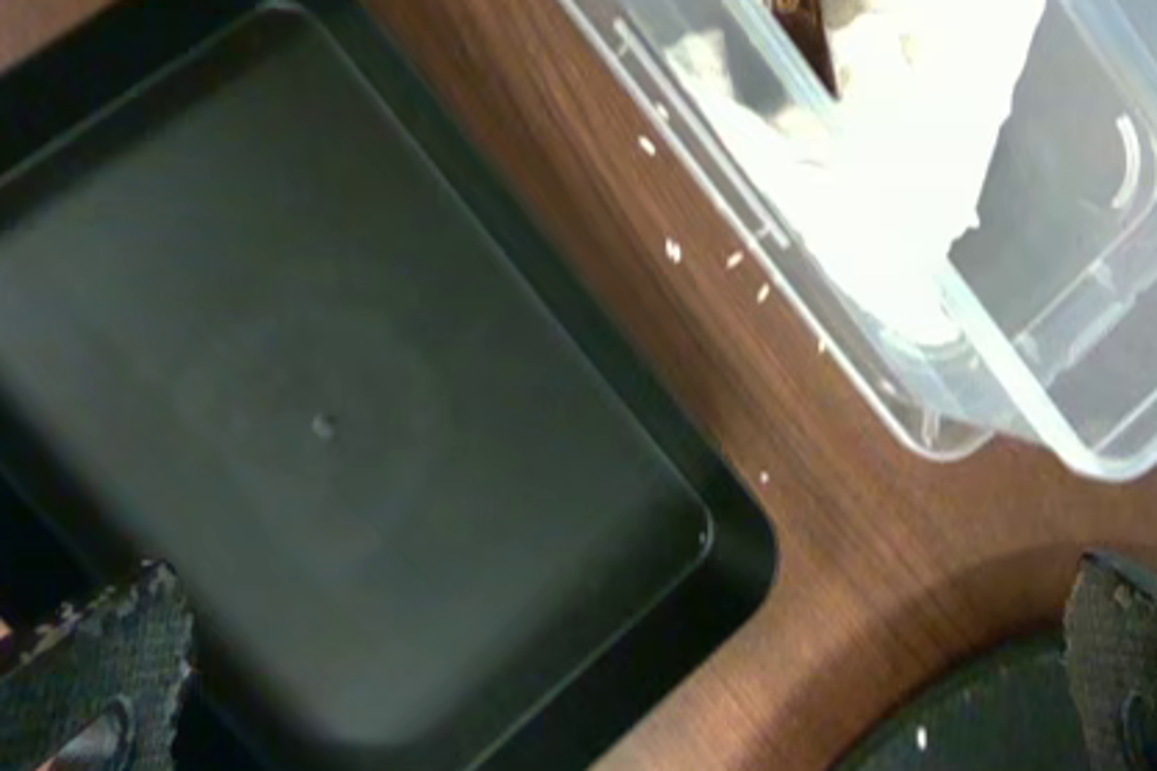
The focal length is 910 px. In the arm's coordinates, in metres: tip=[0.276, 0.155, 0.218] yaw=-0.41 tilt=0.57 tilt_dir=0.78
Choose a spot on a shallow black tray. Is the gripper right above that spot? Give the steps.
Shallow black tray: pixel (178, 323)
Where the gripper would land: (479, 426)
Offset right in the picture ≈ -0.099 m
Offset up in the picture ≈ 0.035 m
Picture right, in the arm's axes = (cos(yaw), sin(yaw)) = (cos(-0.41), sin(-0.41)) = (0.917, -0.399)
Picture up, in the arm's axes = (-sin(yaw), cos(yaw)) = (0.399, 0.917)
Move = offset right * picture right + offset up * picture up = -0.099 * (0.917, -0.399) + 0.035 * (0.399, 0.917) = (-0.077, 0.072) m
Goal = tip + move = (0.276, 0.155) + (-0.077, 0.072) = (0.199, 0.227) m
Distance to move = sqrt((-0.077)^2 + 0.072^2) = 0.105 m
Lined up (within 0.02 m)? 0.105 >= 0.02, so no
